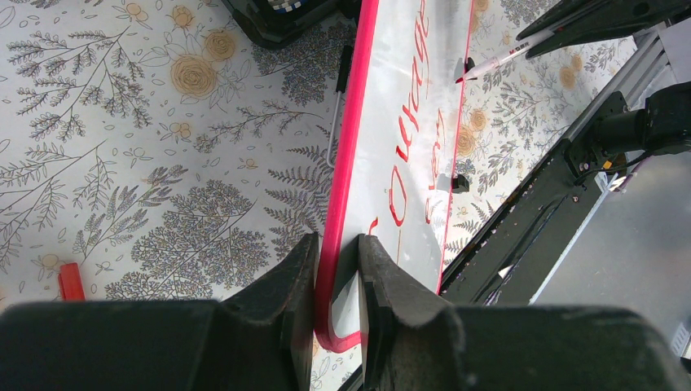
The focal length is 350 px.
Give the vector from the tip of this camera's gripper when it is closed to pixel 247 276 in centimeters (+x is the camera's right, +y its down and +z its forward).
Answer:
(-9.3, 5.5, 18.3)

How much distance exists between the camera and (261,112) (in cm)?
34.6

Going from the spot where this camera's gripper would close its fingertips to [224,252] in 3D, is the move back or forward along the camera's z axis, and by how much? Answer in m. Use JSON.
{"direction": "forward", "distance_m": 0.175}

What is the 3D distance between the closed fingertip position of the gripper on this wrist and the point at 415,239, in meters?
0.115

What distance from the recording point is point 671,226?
682mm

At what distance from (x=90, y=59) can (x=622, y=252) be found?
2.595 feet

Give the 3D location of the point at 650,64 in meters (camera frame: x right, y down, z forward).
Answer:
(0.600, -0.266, 0.685)

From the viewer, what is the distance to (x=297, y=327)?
8.3 cm

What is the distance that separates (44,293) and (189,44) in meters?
0.239

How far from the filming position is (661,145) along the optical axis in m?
0.493

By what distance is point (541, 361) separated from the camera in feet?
0.102

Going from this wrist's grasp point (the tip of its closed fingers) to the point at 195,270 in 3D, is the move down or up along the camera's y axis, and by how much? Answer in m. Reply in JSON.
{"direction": "down", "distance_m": 0.046}

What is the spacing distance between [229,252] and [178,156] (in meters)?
0.098

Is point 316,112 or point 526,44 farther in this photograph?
point 316,112

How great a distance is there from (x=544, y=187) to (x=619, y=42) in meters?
0.363

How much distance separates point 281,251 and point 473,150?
0.287 meters

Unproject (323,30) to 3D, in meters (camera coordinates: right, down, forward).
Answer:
(-0.026, -0.185, 0.381)

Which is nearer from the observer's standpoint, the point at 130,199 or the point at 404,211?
the point at 404,211

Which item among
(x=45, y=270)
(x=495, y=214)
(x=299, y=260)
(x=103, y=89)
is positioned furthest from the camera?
(x=495, y=214)

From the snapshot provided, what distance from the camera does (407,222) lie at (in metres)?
0.222

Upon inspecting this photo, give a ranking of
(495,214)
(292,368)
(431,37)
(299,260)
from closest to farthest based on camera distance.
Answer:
(292,368) → (299,260) → (431,37) → (495,214)

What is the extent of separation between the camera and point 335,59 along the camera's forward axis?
38.5 centimetres

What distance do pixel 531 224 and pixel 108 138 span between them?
0.524m

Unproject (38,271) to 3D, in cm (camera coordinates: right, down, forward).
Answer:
(-23.7, 5.6, 26.6)

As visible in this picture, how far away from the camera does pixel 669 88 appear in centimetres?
47.6

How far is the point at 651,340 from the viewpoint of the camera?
0.106 feet
